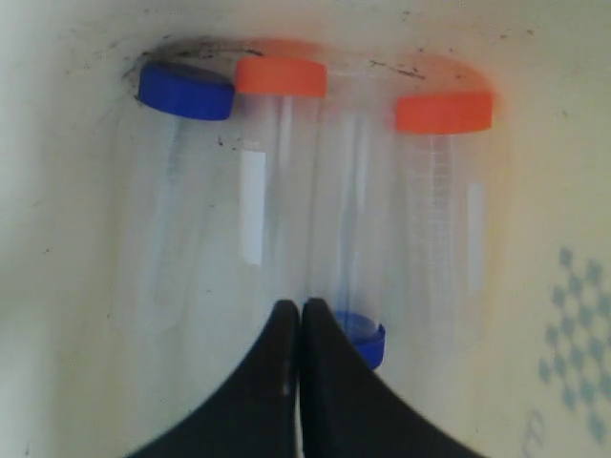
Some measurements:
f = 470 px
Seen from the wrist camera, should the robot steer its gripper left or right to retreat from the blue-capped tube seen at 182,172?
right
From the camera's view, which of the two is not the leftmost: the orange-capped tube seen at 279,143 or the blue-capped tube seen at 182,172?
the orange-capped tube
